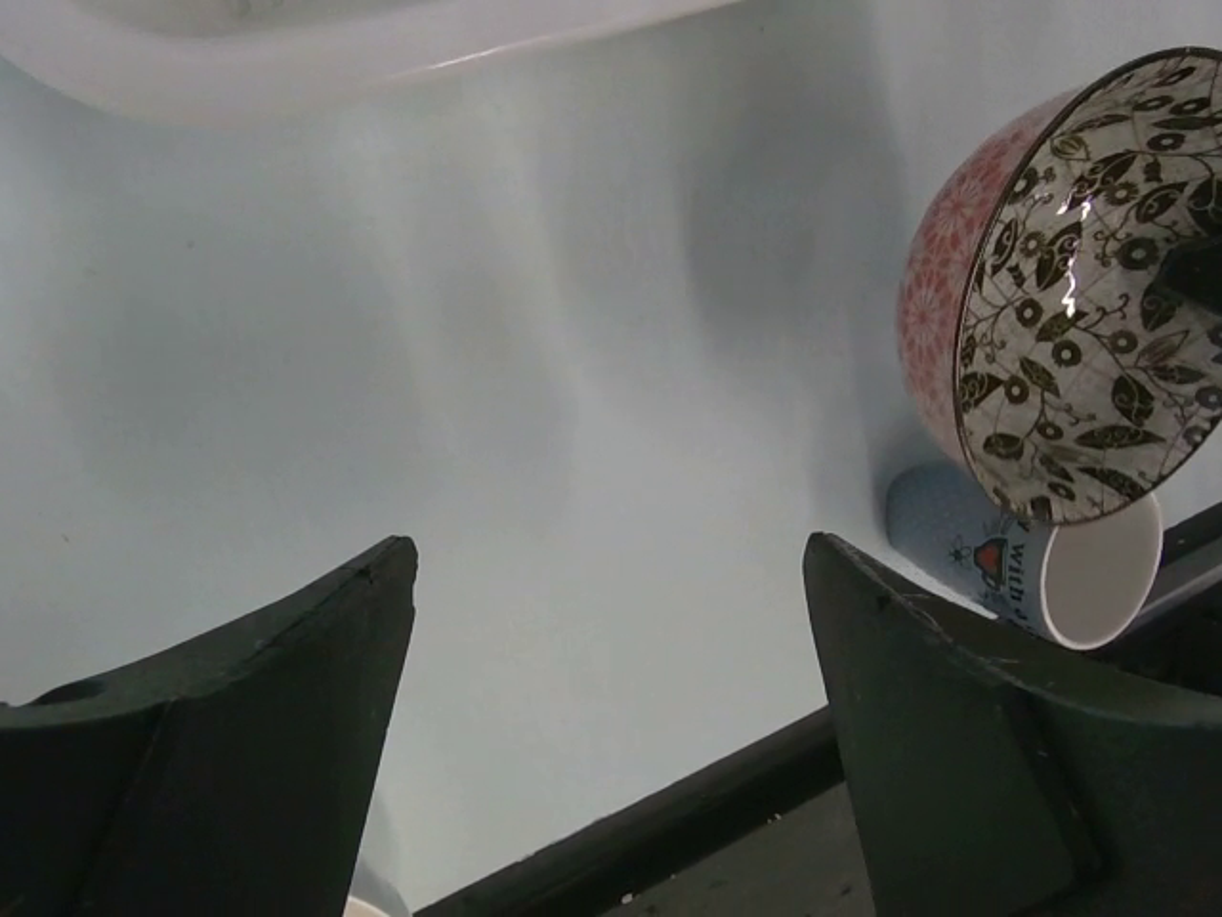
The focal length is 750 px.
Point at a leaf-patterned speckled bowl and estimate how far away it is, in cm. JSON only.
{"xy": [1062, 373], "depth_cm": 23.2}
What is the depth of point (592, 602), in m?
0.282
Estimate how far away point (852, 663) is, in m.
0.121
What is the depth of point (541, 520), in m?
0.268
